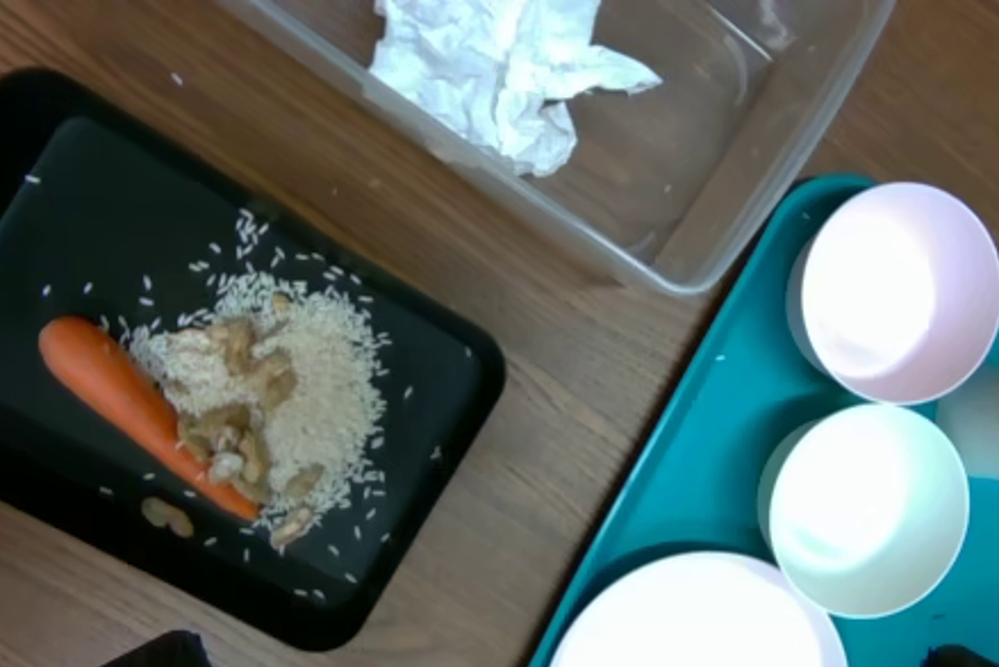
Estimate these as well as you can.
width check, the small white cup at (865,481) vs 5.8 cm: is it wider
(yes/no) Yes.
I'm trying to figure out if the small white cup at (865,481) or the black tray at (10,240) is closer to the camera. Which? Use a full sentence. Out of the small white cup at (865,481) and the black tray at (10,240), closest to the camera is the black tray.
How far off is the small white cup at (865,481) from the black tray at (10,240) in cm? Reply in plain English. Straight-line distance, the black tray at (10,240) to the small white cup at (865,481): 48.0 cm.
